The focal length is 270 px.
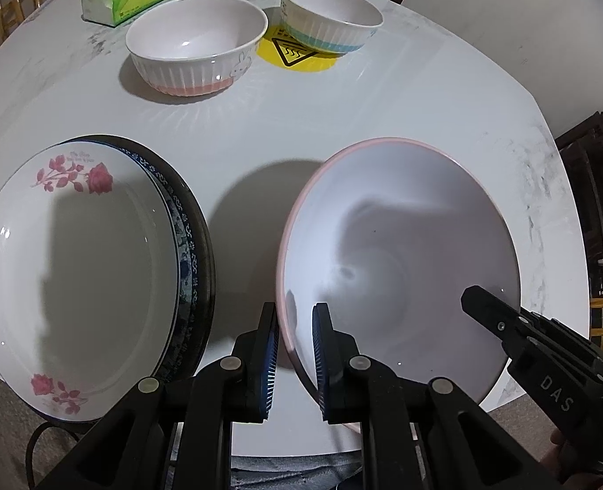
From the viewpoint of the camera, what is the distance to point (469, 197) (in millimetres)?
147

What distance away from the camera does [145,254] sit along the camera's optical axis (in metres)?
0.144

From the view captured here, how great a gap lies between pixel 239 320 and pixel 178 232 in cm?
6.7

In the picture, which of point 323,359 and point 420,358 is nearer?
point 323,359

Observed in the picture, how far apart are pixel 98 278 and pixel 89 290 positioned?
0.037 ft

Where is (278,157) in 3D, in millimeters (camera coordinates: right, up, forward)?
(-17, 67, 200)

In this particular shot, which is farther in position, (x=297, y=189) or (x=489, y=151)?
(x=489, y=151)

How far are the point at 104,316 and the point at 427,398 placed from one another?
0.577 feet

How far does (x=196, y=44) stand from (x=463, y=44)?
57.4 cm

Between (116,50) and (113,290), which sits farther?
(116,50)

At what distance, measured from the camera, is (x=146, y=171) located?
0.431ft

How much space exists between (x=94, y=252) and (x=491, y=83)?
670 millimetres

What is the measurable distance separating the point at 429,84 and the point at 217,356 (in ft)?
1.287

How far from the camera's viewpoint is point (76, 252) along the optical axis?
0.138 m

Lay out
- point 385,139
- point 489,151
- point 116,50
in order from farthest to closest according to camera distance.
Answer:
point 489,151
point 116,50
point 385,139

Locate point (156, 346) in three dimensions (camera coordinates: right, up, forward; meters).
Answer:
(-0.083, -0.058, 0.131)

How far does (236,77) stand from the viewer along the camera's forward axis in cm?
17.9

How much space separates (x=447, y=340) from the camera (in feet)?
0.504

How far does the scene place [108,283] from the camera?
140 millimetres

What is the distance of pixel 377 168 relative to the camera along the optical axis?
14.4 cm

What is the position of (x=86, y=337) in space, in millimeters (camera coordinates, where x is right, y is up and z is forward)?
(-137, -60, 126)

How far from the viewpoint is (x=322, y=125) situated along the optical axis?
8.64 inches

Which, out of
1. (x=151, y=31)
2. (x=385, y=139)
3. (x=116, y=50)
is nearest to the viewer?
(x=385, y=139)
